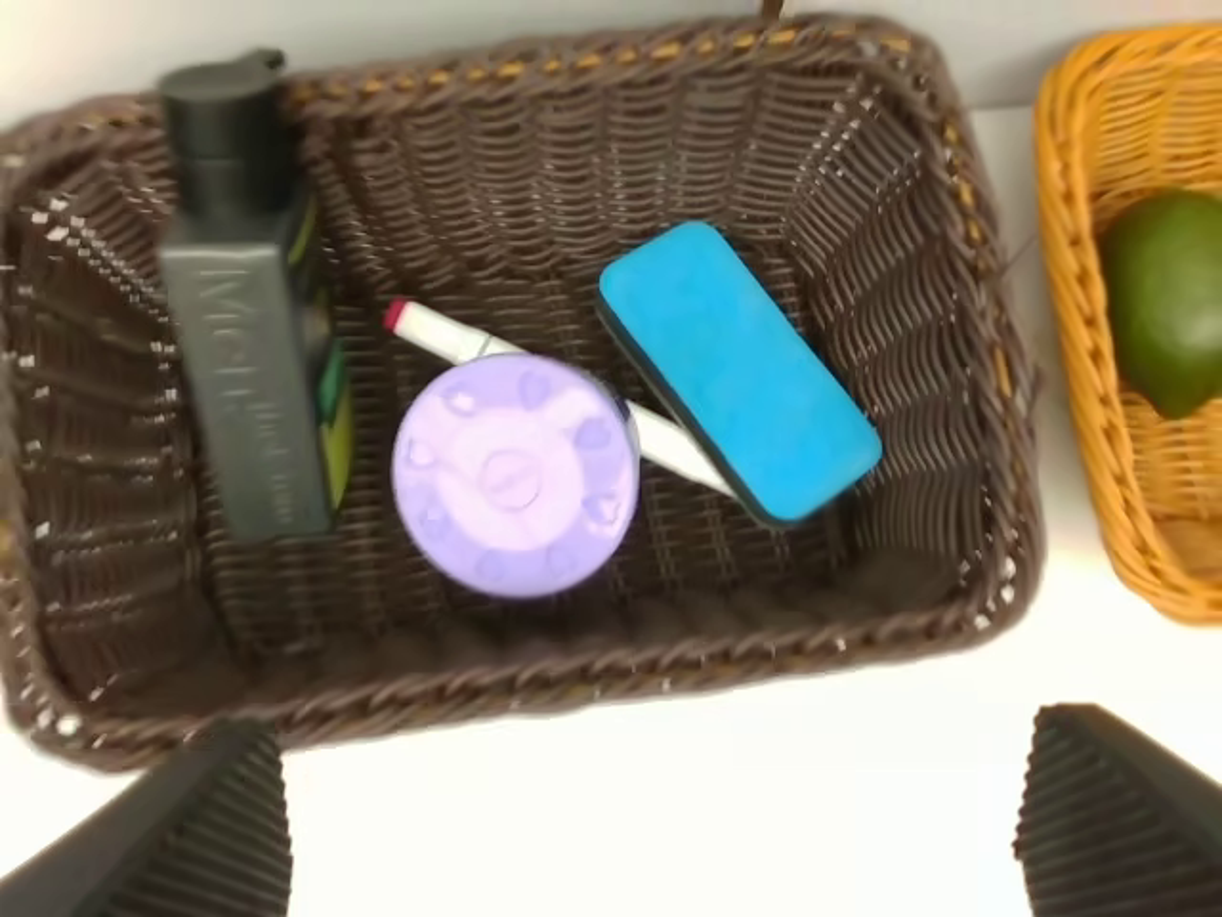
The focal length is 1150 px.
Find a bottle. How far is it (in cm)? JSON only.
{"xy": [239, 247], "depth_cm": 31.9}
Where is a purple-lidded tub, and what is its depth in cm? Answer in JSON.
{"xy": [516, 476], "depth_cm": 35.6}
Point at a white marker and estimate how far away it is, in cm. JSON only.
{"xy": [447, 339], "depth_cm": 41.9}
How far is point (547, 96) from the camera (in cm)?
35.6
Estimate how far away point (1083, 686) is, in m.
0.418
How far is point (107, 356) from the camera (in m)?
0.396
